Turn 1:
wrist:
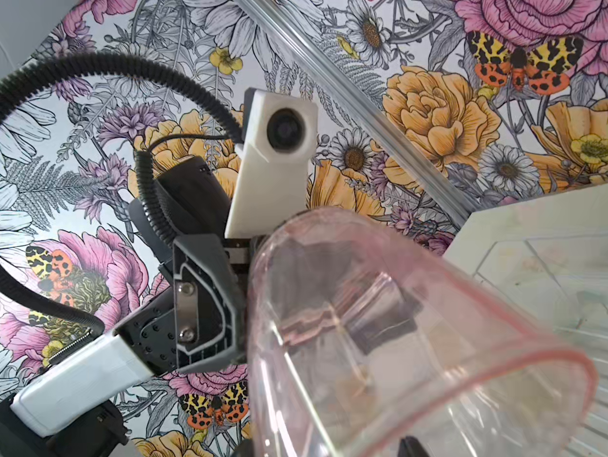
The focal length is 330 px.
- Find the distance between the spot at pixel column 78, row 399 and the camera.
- Roughly 31.6 centimeters
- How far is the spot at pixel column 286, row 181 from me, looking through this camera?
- Roughly 20.1 centimeters
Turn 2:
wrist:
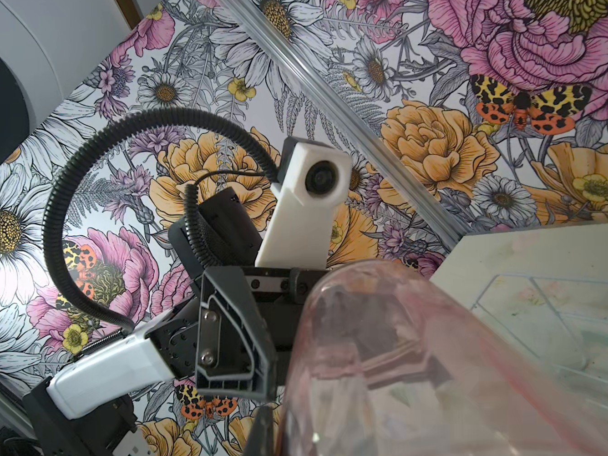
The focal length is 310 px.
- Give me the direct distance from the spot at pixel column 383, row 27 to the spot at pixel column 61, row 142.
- Roughly 74.8 centimeters
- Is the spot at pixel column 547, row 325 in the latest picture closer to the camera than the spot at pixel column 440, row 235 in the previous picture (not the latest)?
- Yes
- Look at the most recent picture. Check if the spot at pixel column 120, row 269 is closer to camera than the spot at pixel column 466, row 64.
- No
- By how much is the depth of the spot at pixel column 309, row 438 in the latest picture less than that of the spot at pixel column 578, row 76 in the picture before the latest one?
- 37.2 centimeters
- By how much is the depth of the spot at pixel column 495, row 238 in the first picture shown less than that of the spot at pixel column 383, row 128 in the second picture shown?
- 16.9 centimeters
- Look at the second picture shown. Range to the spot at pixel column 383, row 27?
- Roughly 57.9 centimeters
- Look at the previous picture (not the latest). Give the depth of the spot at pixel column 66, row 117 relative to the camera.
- Roughly 75.0 centimeters
